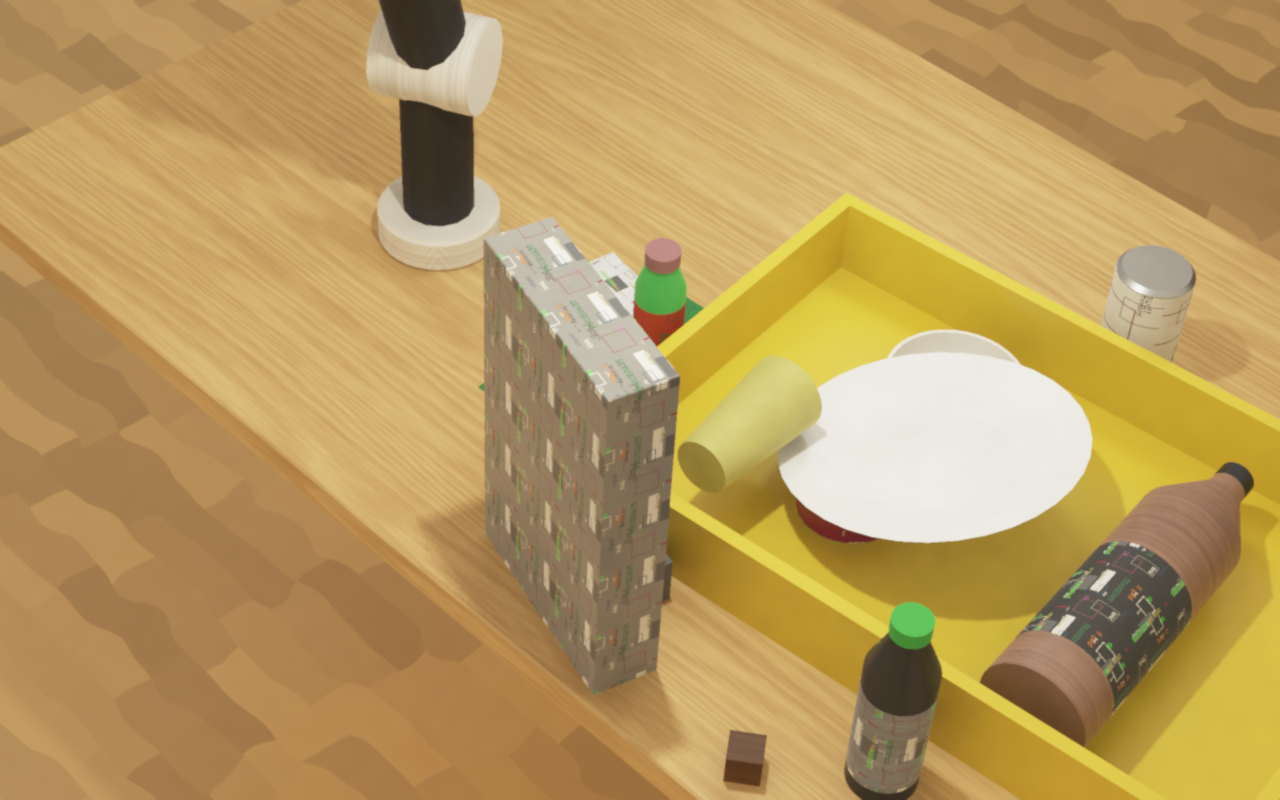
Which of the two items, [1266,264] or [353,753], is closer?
[1266,264]

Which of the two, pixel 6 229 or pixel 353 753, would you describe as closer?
pixel 6 229

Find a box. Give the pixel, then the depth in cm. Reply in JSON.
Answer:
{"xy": [576, 451], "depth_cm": 150.9}

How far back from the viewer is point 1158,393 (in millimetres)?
1832

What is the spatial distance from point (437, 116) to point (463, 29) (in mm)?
88

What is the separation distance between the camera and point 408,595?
2525 millimetres

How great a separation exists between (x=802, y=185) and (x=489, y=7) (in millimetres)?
411

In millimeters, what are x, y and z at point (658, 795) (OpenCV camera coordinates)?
(20, 419, 2343)

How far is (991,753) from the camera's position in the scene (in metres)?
1.59

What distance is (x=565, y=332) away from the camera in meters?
1.47

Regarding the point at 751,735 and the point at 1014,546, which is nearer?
the point at 751,735

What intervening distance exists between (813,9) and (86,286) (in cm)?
81.2

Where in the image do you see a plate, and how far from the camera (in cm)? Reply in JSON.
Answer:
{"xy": [938, 448], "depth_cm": 176.3}

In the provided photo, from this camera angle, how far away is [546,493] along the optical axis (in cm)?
159.1

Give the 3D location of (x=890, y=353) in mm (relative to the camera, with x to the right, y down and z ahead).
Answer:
(211, -39, 1868)

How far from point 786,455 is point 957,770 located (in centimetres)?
29.6

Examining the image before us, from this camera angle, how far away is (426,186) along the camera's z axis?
193.4 cm

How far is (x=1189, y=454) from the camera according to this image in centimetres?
184.6

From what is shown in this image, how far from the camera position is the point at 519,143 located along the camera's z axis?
2111 millimetres
